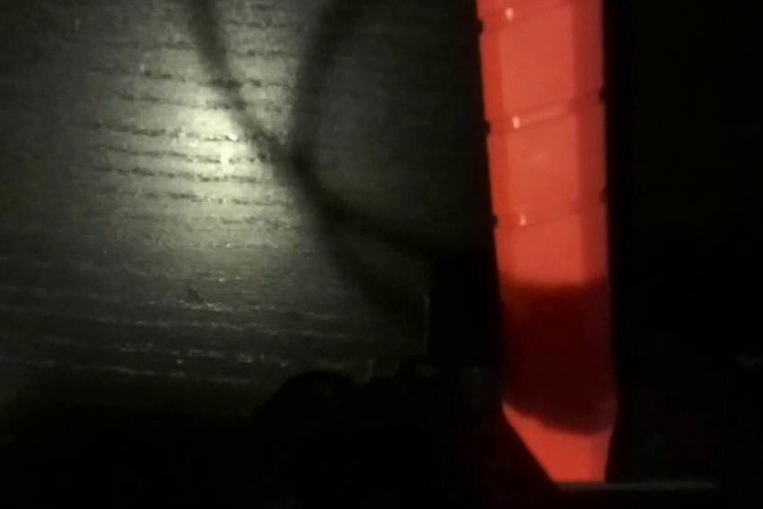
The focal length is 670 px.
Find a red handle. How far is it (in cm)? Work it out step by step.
Position in the image: (550, 156)
Edge pixels: (491, 203), (606, 199)
Size in the image = sqrt((606 - 491)^2 + (203 - 199)^2) = 115 px
Actual size ≈ 2.3 cm
Depth = focal length * actual size / size in the image = 670 * 2.3 / 115 = 13.4 cm
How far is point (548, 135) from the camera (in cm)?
13.0
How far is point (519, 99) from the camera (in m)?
0.129
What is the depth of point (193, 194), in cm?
17.0
